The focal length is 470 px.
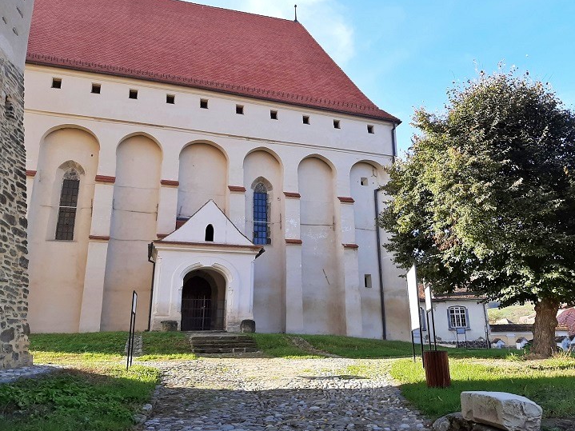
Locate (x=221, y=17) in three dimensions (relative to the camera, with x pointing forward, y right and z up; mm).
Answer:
(30134, -4268, 12768)

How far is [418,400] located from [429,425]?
1.13 m

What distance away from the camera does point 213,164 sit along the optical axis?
23096 millimetres

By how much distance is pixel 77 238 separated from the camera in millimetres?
20396

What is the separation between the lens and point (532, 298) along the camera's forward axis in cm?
1205

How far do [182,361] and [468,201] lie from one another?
309 inches

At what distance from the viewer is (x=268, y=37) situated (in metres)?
30.1

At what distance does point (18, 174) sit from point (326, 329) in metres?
16.3

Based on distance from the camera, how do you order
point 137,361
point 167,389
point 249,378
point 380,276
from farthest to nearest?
point 380,276, point 137,361, point 249,378, point 167,389

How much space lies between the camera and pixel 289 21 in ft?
107

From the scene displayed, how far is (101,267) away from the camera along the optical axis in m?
19.6

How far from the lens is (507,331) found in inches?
1452

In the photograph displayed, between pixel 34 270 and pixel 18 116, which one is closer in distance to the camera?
pixel 18 116

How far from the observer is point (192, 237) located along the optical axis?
61.8 feet

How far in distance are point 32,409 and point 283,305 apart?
1715cm

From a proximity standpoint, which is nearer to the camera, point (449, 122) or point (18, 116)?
point (18, 116)

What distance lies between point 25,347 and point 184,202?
14.1 metres

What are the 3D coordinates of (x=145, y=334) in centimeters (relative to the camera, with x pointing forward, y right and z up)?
(1570, -473, -396)

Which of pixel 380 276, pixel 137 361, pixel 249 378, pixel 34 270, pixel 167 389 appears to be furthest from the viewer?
pixel 380 276

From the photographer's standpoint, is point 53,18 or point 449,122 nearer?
point 449,122

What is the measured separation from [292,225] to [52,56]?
13.6 metres

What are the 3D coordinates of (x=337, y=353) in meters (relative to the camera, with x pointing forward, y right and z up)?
(14.63, 1.55, -4.28)

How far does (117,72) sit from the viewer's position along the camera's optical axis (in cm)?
2209
